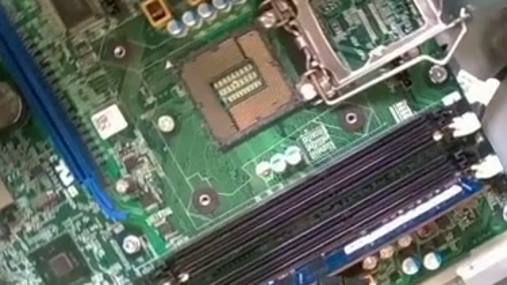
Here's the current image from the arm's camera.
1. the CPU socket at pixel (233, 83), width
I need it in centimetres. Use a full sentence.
A gripper closing on the CPU socket at pixel (233, 83) needs an opening of about 4.0 cm.
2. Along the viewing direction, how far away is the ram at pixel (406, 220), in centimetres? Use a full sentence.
The distance between the lens and the ram at pixel (406, 220) is 22.1 cm.
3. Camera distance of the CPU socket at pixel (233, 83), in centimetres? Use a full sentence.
Measured from the camera, the CPU socket at pixel (233, 83) is 23.6 cm away.
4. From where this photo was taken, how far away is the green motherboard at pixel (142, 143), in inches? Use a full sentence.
Relative to the camera, the green motherboard at pixel (142, 143) sits at a depth of 9.4 in.
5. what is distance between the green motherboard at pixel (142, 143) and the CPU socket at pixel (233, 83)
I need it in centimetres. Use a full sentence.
As the crow flies, the green motherboard at pixel (142, 143) to the CPU socket at pixel (233, 83) is 4.9 cm.
